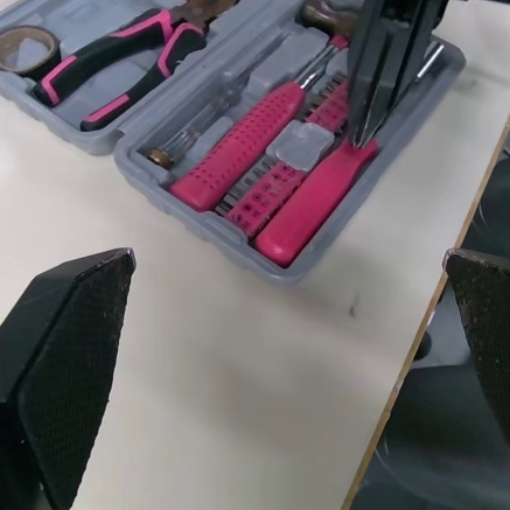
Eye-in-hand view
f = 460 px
the perforated pink handle breadth (mm): 23
sensor-to-perforated pink handle distance (mm): 251
